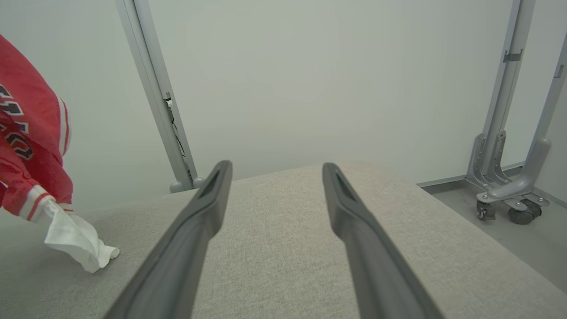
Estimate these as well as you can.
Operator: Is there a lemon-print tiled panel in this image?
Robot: nope
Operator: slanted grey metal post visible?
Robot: yep
